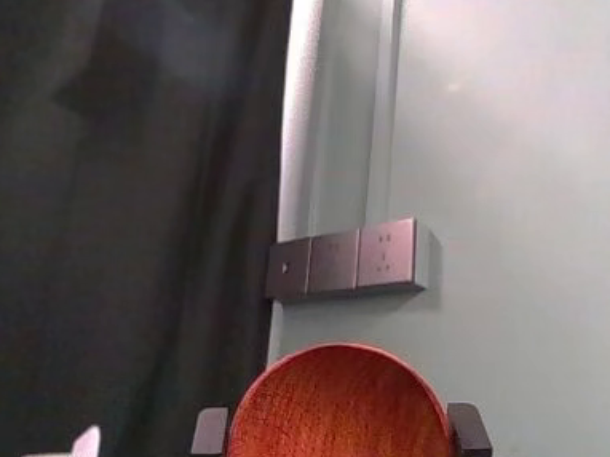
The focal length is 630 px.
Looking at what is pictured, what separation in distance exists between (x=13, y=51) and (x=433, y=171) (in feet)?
1.95

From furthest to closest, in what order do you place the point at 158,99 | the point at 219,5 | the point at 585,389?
1. the point at 219,5
2. the point at 158,99
3. the point at 585,389

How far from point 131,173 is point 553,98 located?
1.904 feet

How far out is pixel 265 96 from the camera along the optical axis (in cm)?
107.0

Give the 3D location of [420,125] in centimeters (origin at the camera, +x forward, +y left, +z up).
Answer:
(90.3, -16.6, 14.9)

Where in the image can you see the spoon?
[340, 453]

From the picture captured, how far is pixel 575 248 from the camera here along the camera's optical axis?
2.311 feet

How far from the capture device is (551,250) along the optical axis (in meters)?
0.72

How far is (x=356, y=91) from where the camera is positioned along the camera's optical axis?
39.91 inches

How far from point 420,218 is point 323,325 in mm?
208

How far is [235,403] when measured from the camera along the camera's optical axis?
89.1 centimetres

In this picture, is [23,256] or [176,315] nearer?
[23,256]

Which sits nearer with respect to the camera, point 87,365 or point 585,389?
point 585,389

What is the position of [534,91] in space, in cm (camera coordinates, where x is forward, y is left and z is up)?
(79.7, -29.2, 17.4)

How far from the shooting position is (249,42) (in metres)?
1.08

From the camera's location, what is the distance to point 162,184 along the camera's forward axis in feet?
3.04

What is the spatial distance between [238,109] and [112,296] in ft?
1.22

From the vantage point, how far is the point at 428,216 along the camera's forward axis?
2.775 ft
